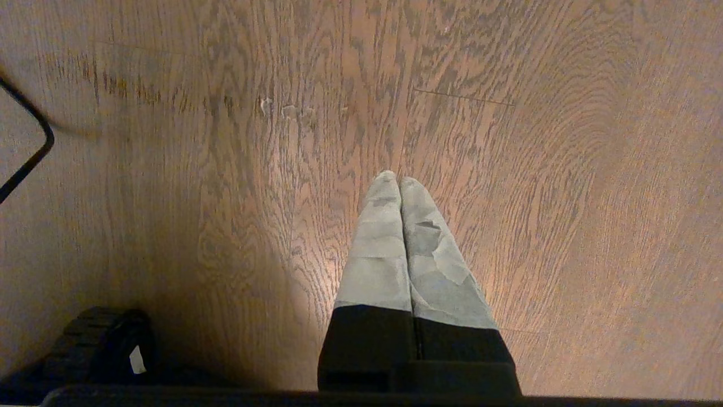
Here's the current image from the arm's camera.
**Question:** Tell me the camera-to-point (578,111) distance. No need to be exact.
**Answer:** It's roughly 48 centimeters from the lens.

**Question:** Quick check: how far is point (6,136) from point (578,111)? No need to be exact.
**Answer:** Looks like 76 centimeters.

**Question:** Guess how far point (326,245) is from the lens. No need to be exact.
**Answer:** About 54 centimeters from the camera.

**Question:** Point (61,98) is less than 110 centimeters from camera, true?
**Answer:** yes

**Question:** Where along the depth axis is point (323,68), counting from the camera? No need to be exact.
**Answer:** Roughly 45 centimeters.

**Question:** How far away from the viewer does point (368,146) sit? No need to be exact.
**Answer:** Around 49 centimeters.

